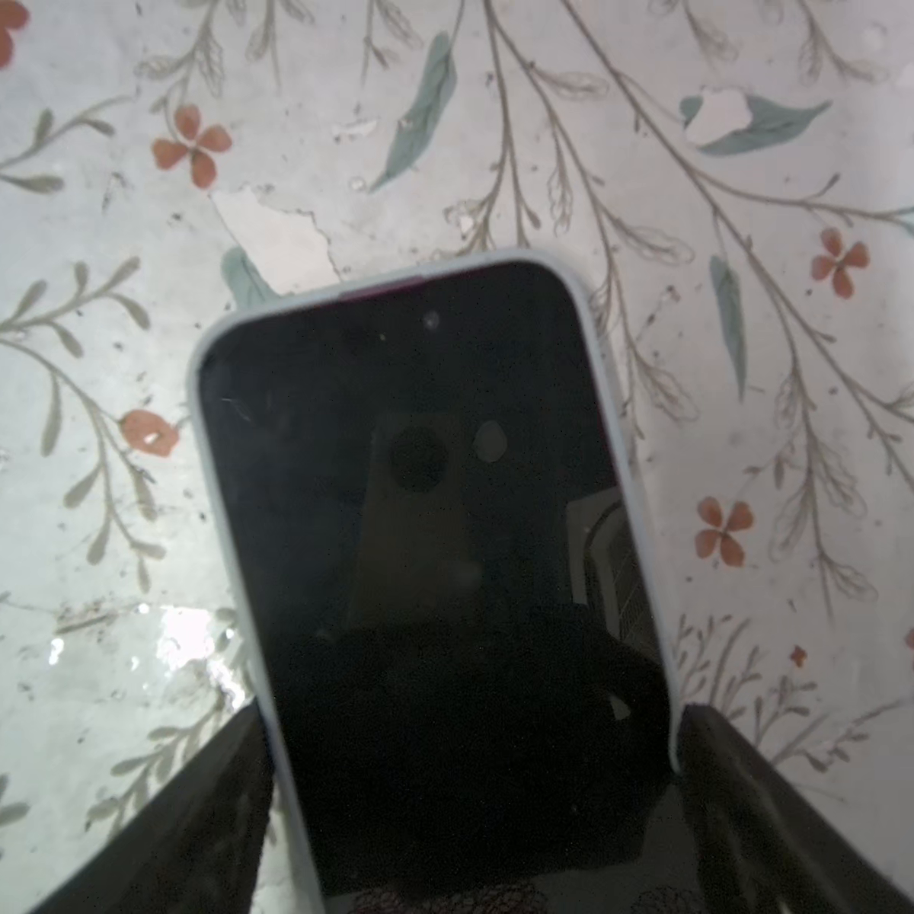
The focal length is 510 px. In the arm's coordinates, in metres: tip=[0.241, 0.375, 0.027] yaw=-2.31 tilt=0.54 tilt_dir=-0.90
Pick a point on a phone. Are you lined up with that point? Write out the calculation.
Phone: at (431, 519)
Where the gripper would land: (471, 718)
Offset right in the picture ≈ -0.007 m
Offset up in the picture ≈ 0.037 m
Picture right, in the arm's axes = (cos(yaw), sin(yaw)) = (cos(-2.31), sin(-2.31)) = (-0.674, -0.739)
Picture up, in the arm's axes = (-sin(yaw), cos(yaw)) = (0.739, -0.674)
Move = offset right * picture right + offset up * picture up = -0.007 * (-0.674, -0.739) + 0.037 * (0.739, -0.674) = (0.032, -0.020) m
Goal = tip + move = (0.241, 0.375) + (0.032, -0.020) = (0.273, 0.355) m
Length of the move = sqrt(0.032^2 + (-0.020)^2) = 0.038 m
Lined up (within 0.02 m)? 0.038 >= 0.02, so no
